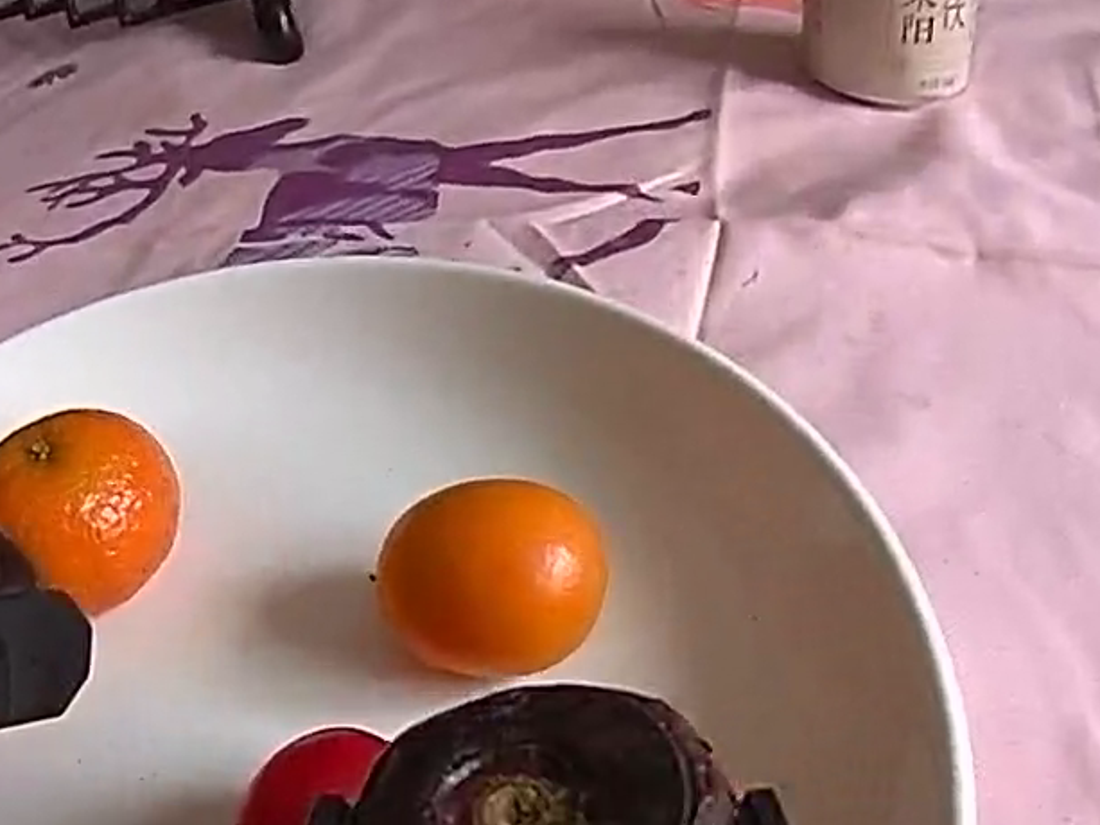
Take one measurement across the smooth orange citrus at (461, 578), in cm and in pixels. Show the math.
Physical size ~ 4.1 cm
Endpoints: (375, 578), (607, 578)
Size in pixels = 607 - 375 = 232 px
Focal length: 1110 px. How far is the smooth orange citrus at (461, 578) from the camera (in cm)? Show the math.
Distance = focal length * physical size / size in pixels = 1110 * 4.1 / 232 = 19.6 cm
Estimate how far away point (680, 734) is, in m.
0.116
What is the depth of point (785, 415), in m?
0.201
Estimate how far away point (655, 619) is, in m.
0.204
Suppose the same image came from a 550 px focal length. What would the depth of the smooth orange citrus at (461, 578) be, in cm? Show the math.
Distance = focal length * physical size / size in pixels = 550 * 4.1 / 232 = 9.7 cm
